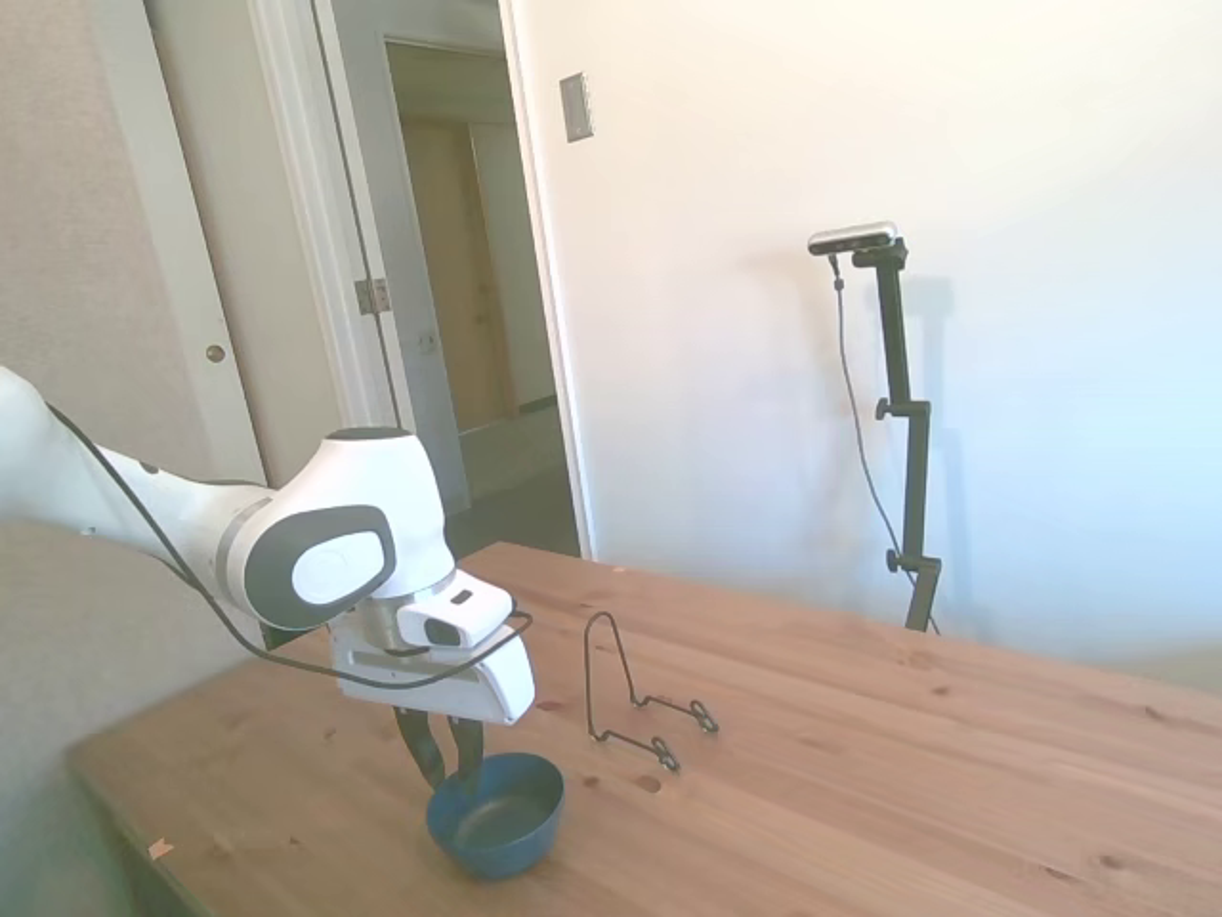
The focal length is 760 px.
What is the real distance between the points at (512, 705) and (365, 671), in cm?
15.6
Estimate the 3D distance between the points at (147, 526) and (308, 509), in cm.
12.8
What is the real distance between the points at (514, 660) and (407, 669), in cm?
10.5
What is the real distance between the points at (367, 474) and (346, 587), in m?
0.09
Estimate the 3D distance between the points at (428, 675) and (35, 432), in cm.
34.5
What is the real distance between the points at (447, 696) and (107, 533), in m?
0.29
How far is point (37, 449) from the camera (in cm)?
42.2
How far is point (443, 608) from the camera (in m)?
0.61
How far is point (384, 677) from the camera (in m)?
0.67
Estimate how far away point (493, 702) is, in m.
0.62
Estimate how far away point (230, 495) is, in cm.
59.5
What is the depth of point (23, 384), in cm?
41.7
